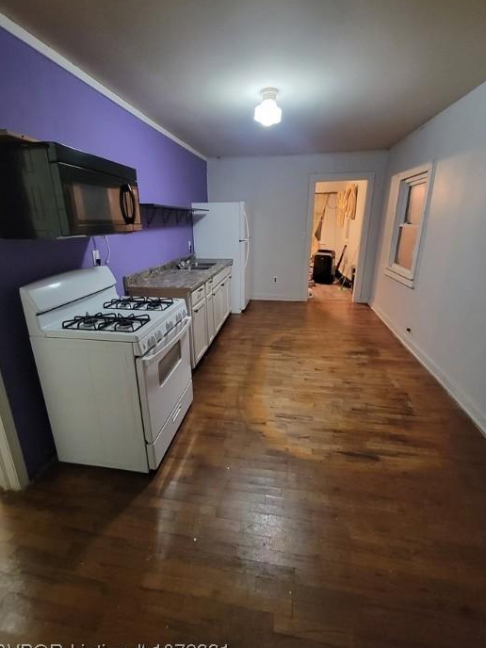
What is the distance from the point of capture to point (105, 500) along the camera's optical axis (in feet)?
5.44

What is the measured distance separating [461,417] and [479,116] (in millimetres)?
2373

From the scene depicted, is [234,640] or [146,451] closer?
[234,640]

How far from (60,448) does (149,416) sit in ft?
2.29

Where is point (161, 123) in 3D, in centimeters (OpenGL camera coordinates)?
(-88, 215, -298)

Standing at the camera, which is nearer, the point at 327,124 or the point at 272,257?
the point at 327,124

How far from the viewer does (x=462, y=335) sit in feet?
7.98

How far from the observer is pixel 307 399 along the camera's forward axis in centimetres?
252

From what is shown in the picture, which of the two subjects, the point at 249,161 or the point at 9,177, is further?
the point at 249,161

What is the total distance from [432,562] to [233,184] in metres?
5.08

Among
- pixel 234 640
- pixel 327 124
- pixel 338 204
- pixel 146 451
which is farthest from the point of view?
pixel 338 204

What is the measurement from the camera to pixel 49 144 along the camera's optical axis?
1.29 m

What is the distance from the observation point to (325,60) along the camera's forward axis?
1.79 meters

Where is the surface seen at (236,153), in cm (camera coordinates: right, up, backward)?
(-10, 272, -447)

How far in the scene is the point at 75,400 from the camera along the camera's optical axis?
5.57ft

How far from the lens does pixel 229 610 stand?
121 centimetres

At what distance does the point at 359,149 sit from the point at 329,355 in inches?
129

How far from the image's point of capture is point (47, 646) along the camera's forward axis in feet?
3.64

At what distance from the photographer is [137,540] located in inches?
57.4

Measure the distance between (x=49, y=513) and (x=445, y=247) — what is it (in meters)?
3.61

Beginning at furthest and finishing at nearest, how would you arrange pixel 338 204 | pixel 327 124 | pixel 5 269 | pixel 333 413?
pixel 338 204 → pixel 327 124 → pixel 333 413 → pixel 5 269

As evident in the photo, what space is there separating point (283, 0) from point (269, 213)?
374cm

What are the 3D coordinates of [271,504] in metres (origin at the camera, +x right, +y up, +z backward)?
(0.16, -0.99, -1.64)
